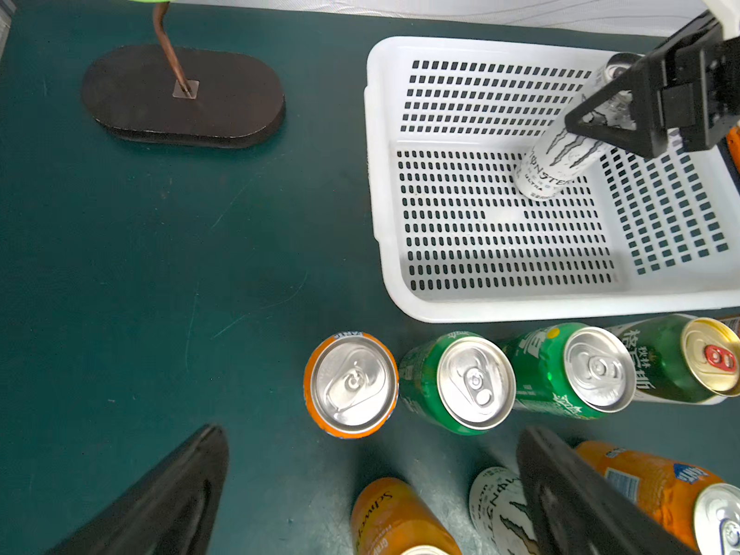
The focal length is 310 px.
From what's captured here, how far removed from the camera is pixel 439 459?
293 mm

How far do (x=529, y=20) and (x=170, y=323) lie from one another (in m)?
0.64

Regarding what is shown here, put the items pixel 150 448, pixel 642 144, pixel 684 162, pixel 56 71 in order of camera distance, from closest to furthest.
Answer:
pixel 642 144 < pixel 150 448 < pixel 684 162 < pixel 56 71

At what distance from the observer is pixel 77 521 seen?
0.25 meters

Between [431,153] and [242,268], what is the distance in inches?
10.14

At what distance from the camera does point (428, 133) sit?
1.239 feet

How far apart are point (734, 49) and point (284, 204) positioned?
36.0cm

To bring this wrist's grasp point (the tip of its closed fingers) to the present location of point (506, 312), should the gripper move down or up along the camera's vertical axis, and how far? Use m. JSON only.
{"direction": "up", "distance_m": 0.024}

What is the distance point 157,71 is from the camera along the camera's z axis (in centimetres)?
36.0

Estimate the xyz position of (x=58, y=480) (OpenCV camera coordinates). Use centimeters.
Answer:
(-25.3, 15.4, 25.8)

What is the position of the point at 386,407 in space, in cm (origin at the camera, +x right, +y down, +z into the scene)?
(1.0, 7.6, 19.6)

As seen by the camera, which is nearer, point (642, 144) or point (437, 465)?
point (642, 144)

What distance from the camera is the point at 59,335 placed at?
0.29 meters

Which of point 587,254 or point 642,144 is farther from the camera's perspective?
point 587,254

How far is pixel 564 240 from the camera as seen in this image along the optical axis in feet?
1.22

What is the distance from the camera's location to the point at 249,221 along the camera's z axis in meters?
0.34

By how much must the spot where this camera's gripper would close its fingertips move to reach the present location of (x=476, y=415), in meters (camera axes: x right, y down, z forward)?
(0.067, 0.035, 0.105)

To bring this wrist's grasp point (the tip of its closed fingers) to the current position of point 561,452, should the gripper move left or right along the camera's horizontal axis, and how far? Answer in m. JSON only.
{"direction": "right", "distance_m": 0.048}

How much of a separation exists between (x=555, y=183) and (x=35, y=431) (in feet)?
1.77

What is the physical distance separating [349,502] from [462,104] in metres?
0.40

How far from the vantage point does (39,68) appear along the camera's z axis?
0.36m

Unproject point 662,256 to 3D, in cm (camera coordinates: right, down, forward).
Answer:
(31.4, -2.1, 32.8)

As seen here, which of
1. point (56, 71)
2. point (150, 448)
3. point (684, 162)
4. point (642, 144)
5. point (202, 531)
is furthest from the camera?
point (56, 71)

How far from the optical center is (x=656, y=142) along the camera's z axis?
21.4 cm

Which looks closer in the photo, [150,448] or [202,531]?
[202,531]

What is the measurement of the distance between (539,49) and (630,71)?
125mm

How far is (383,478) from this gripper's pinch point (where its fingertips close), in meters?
0.21
